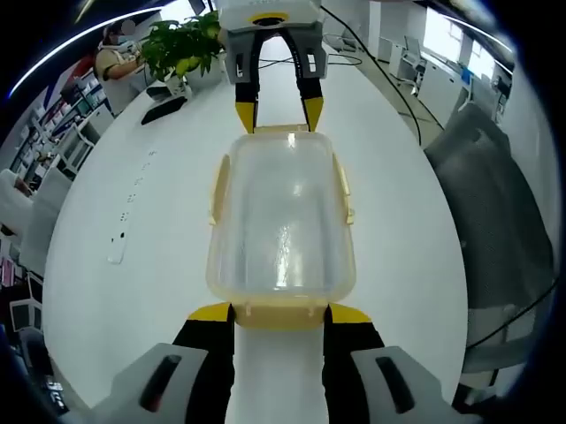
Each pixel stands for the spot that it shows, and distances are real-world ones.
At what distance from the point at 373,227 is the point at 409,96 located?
3127mm

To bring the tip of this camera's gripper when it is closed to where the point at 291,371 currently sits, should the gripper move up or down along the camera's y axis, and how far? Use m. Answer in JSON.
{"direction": "down", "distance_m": 0.118}

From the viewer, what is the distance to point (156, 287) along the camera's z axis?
208 millimetres

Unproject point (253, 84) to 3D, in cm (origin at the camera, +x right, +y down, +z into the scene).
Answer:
(-2.7, -13.5, 15.2)

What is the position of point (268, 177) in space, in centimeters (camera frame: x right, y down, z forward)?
(-1.3, -4.5, 20.5)

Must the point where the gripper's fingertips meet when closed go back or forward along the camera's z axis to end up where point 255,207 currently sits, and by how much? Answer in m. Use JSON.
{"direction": "forward", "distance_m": 0.078}

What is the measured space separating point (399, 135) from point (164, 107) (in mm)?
682

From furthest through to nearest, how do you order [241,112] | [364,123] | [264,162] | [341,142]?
1. [364,123]
2. [341,142]
3. [264,162]
4. [241,112]

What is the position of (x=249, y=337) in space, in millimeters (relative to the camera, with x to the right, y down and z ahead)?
(-34, 133, 177)

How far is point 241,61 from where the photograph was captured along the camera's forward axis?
13.1 cm

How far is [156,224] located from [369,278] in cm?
31.4

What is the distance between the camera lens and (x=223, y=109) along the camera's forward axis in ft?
1.277

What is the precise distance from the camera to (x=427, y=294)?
17.4cm

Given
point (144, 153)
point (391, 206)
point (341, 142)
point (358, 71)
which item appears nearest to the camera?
point (391, 206)

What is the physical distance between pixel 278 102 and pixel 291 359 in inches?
18.75

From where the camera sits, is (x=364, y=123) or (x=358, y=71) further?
(x=358, y=71)

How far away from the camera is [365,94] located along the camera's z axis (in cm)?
39.1

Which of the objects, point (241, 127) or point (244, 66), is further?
point (241, 127)

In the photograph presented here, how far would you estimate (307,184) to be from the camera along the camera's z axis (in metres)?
0.205

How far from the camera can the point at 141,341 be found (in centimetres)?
16.9

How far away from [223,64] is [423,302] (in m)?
0.769

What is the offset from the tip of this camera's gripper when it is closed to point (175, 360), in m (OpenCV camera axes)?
(-0.036, 0.002, -0.079)

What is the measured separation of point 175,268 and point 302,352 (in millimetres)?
193

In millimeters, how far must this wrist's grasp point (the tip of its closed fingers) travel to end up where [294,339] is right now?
96

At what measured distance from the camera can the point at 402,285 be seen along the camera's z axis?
0.185 m

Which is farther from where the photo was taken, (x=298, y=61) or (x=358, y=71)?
(x=358, y=71)

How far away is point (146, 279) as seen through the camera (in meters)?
0.214
